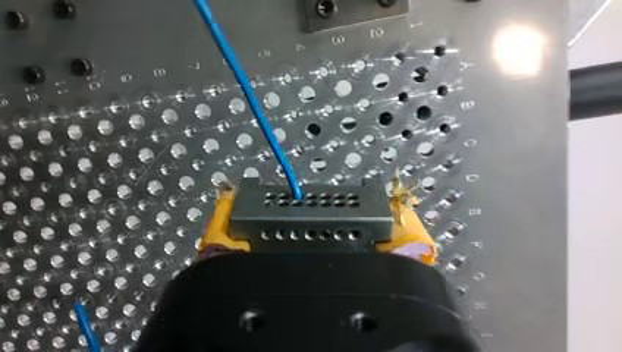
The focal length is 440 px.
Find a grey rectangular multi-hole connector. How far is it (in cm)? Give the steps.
Location: (338, 220)
Edges: (232, 215), (390, 215)
Apparent span = 390 − 232 = 158 px
Physical span ≈ 4.1 cm
Distance from the camera = focal length × physical span / apparent span = 440 × 4.1 / 158 = 11.4 cm
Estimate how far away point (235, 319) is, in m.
0.07
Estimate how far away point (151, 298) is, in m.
0.29
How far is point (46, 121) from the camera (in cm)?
26.2
